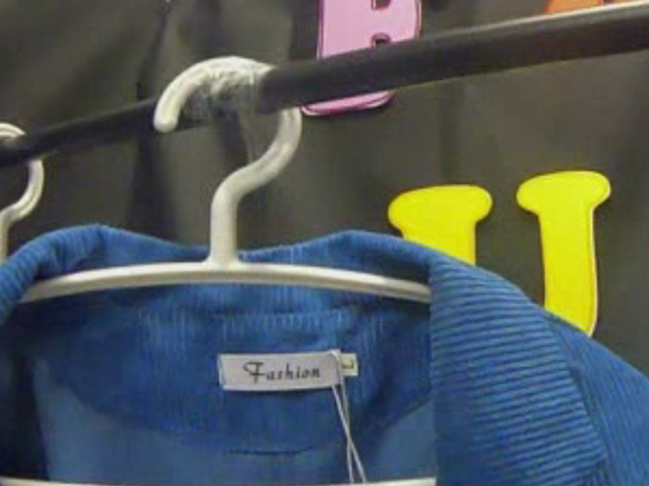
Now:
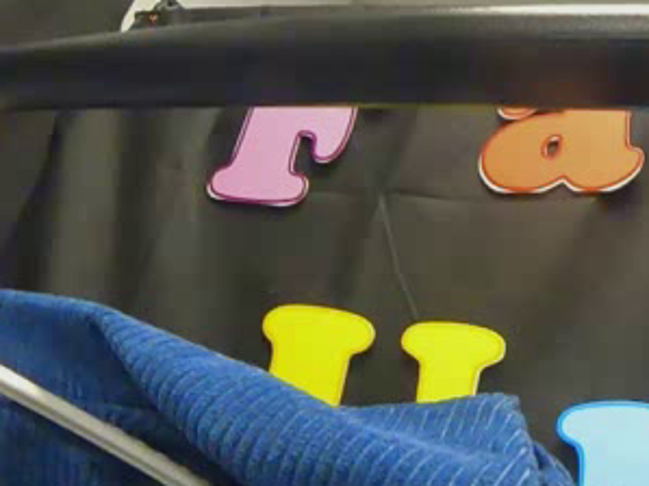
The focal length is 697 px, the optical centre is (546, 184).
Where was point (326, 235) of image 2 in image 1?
[423, 122]
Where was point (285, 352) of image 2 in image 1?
[423, 233]
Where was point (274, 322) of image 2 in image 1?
[399, 209]
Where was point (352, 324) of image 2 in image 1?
[469, 195]
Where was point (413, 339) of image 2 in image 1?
[527, 195]
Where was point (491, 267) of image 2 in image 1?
[579, 120]
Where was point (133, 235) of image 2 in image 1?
hidden
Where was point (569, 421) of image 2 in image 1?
out of view
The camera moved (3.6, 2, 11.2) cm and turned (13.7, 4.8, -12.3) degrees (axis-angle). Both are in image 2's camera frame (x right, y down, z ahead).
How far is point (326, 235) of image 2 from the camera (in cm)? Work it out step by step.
Match in image 1: (423, 122)
Lens distortion: too large to triangulate
Depth ≈ 89.8 cm
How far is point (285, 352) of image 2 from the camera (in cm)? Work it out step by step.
Match in image 1: (423, 233)
Lens distortion: too large to triangulate
Depth ≈ 81.0 cm
